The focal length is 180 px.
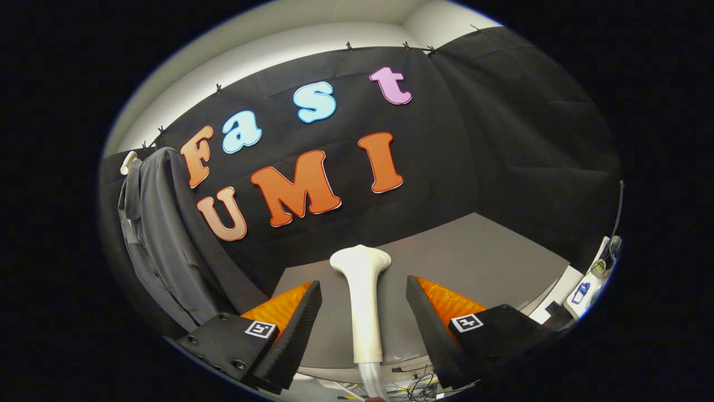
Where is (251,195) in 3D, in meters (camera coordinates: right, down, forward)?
(-0.549, -0.074, 0.788)

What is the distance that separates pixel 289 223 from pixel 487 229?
83.8cm

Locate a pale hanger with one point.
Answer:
[129, 162]

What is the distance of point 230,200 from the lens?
0.766 metres

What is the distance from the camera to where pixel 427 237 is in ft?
1.348

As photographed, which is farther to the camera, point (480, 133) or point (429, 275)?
point (480, 133)

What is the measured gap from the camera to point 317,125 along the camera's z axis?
0.782 metres

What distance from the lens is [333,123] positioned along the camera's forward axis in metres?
0.795

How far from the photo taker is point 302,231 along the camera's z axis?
897 mm

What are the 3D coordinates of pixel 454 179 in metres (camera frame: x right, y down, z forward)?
(0.544, -0.196, 0.964)

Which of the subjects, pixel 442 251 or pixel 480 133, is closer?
pixel 442 251

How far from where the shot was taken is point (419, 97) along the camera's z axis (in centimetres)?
83.6

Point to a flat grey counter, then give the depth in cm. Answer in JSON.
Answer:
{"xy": [491, 251], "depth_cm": 27.2}

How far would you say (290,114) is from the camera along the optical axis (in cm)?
74.0

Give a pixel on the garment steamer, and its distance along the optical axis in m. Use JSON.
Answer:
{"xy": [362, 296], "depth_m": 0.236}

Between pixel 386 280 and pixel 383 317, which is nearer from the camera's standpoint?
pixel 383 317

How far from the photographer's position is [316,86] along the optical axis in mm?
726

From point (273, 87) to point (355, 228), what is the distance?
1008 mm

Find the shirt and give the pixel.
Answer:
(162,240)

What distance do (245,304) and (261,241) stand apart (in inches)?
27.59

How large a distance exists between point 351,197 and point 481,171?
79.9cm
